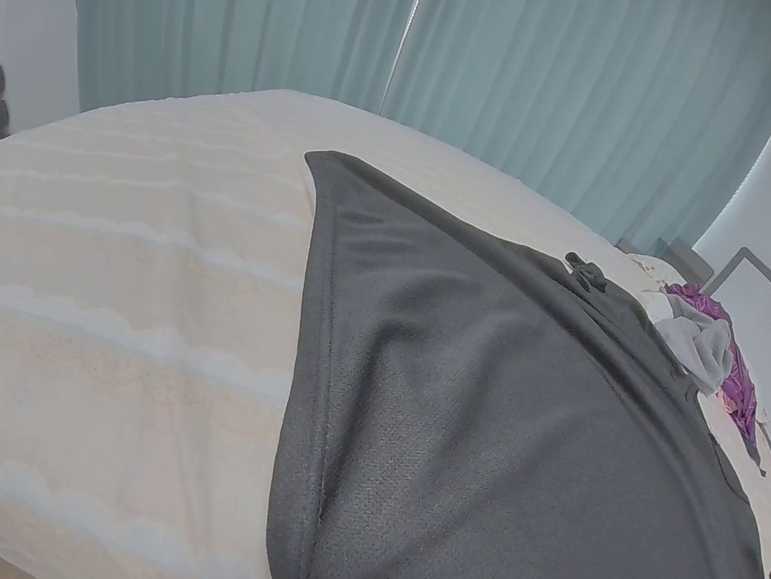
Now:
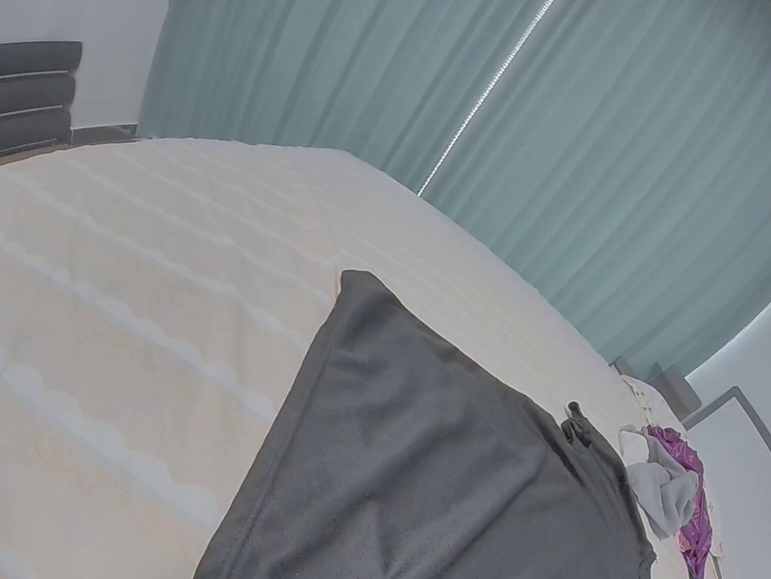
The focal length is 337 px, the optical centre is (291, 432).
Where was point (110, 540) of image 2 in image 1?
[68, 395]
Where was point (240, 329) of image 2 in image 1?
[195, 208]
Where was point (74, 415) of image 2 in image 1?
[28, 299]
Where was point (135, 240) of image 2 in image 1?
[80, 173]
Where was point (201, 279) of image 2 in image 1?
[149, 183]
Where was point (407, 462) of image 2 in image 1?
[405, 288]
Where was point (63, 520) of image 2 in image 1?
[18, 389]
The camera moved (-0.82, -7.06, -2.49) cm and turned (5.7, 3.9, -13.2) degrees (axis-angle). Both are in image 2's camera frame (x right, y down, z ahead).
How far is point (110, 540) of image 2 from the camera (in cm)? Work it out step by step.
Same point in image 1: (68, 395)
Lens distortion: too large to triangulate
Depth: about 13.5 cm
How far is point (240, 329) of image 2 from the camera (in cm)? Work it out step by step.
Same point in image 1: (195, 208)
Lens distortion: too large to triangulate
Depth: about 23.5 cm
